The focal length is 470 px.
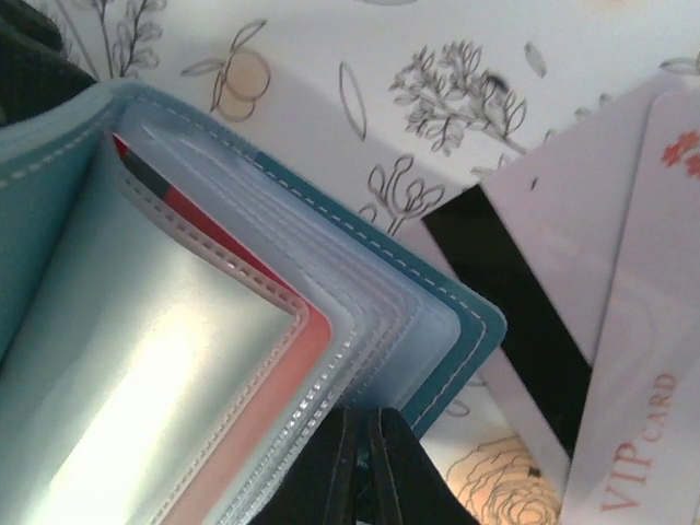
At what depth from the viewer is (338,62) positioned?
0.284 ft

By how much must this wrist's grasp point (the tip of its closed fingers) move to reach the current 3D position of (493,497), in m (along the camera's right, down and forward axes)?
(0.027, 0.015, 0.003)

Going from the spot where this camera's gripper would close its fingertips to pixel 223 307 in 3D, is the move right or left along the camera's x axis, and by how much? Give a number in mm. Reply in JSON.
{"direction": "left", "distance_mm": 25}

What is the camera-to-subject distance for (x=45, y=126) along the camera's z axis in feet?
0.240

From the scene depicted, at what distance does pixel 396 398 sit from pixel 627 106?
2.56 inches

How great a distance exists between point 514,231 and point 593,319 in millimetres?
22

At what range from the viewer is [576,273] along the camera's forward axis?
0.085 m

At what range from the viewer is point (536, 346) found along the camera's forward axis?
0.292 feet

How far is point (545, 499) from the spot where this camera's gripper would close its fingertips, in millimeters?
39

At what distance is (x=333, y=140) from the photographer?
0.090m

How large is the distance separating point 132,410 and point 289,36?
0.247ft

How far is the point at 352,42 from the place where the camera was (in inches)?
3.36

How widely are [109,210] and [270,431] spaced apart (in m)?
0.047

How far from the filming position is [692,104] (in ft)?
0.246

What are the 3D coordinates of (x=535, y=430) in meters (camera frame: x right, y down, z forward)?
(0.037, 0.034, 0.093)

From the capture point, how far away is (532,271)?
0.086 meters

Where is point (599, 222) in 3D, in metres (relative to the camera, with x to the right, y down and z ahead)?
(0.044, -0.007, 0.082)

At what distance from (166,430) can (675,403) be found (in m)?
0.094

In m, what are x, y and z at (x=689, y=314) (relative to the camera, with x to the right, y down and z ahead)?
(0.060, 0.009, 0.081)

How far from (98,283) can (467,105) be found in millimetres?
72

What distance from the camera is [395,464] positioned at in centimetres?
6.7
